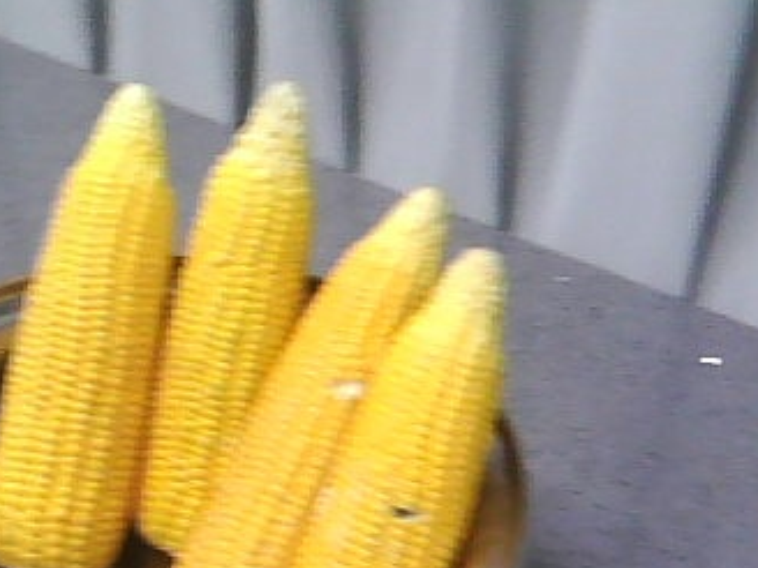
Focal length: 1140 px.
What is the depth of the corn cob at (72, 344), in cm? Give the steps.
True span ≈ 4.9 cm
Edges: (14, 335), (153, 358)
Span in the image = √((153 - 14)² + (358 - 335)²) = 141 px
Distance from the camera = focal length × true span / span in the image = 1140 × 4.9 / 141 = 39.6 cm
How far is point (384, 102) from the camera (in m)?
0.77
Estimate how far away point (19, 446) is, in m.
0.40
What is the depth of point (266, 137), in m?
0.41
